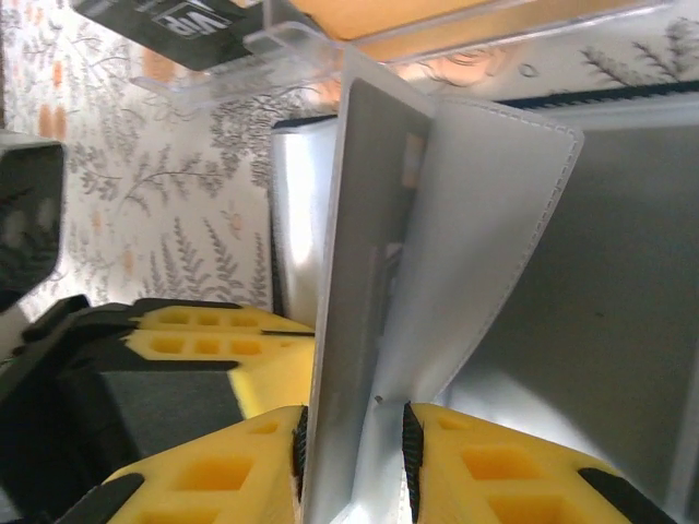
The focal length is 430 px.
Which horizontal and vertical shift centers the end effector on the holder at pixel x=612, y=328? -> 6.1 centimetres to the right, then 1.4 centimetres up
What is the lateral distance, with direction, from the gripper tips to the silver-grey credit card at pixel x=366, y=273? -> 0.2 centimetres to the right
left or right to line up w/ the black card at pixel x=175, y=16? -> left
How far forward until the jaws are level with the black card at pixel x=175, y=16? -> approximately 10.9 centimetres
Is the silver-grey credit card at pixel x=366, y=273 still farther away than 3.2 centimetres along the line the tool tip is pointing? Reply YES or NO. -> NO
What distance along the pointing axis separates the jaws from the holder at pixel x=612, y=328? -> approximately 1.5 centimetres
